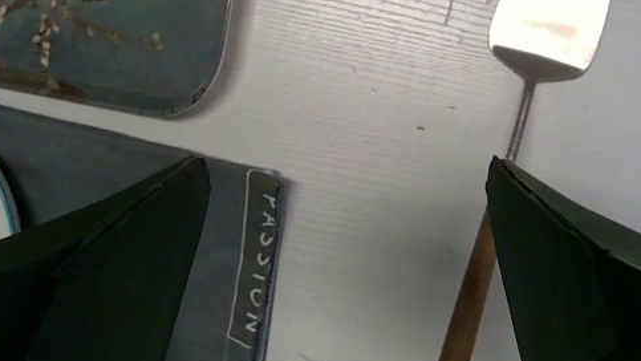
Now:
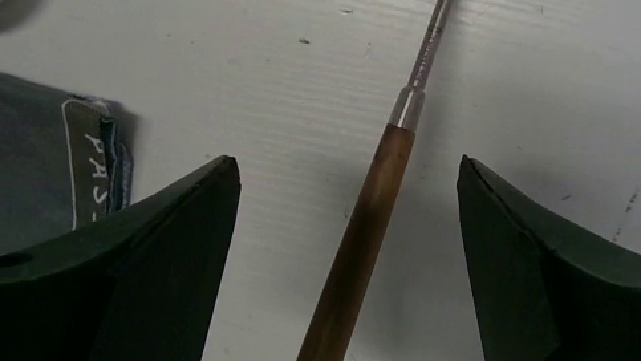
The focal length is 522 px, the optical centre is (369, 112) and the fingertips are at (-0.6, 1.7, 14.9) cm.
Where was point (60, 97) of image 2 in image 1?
[243, 167]
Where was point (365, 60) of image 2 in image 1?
[464, 141]
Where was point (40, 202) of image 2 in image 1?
[213, 245]
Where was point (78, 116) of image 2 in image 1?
[261, 181]
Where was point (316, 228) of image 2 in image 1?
[429, 262]
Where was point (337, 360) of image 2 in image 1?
[471, 343]
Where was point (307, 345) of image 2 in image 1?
[451, 331]
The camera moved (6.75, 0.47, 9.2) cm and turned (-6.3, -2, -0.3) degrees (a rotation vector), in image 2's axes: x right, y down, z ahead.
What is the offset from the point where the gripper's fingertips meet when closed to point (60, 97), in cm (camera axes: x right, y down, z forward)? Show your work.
In image 1: (243, 167)
Lens distortion: small
Without the rotation = (243, 167) rotated by (6.3, 2, 0.3) degrees = (263, 109)
Shift in x = 263 − 60 = 203 px
Pixels from centre = 263 − 369 = -106 px
Depth = (focal length × move right − pixels from centre × move ahead) / shift = (522 × 6.75 − (-106) × 9.2) / 203 = (3523.5 − (-975.2)) / 203 = 4498.7 / 203 = 22.2 cm
Right of the camera ≈ -13.3 cm
Down from the camera ≈ -0.7 cm
Offset = (right, down, depth) − fingertips = (-13.3, -0.7, 22.2) − (-0.6, 1.7, 14.9) = (-12.7, -2.4, 7.3) cm
Would closing now pinch that exact spot? no
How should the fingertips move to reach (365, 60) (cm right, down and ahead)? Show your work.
In image 1: (464, 141)
Lens distortion: small
Without the rotation = (464, 141) rotated by (6.3, 2, 0.3) degrees = (483, 84)
Shift in x = 483 − 365 = 118 px
Pixels from centre = 483 − 369 = 114 px
Depth = (focal length × move right − pixels from centre × move ahead) / shift = (522 × 6.75 − 114 × 9.2) / 118 = (3523.5 − 1048.8) / 118 = 2474.7 / 118 = 21.0 cm
Right of the camera = (x − centre x) × depth / focal length = (365 − 369) × 21.0 / 522 = -0.2 cm
Down from the camera = (y − centre y) × depth / focal length = (60 − 112) × 21.0 / 522 = -2.1 cm
Offset = (right, down, depth) − fingertips = (-0.2, -2.1, 21.0) − (-0.6, 1.7, 14.9) = (0.4, -3.8, 6.1) cm
Would closing now pinch that exact spot? no
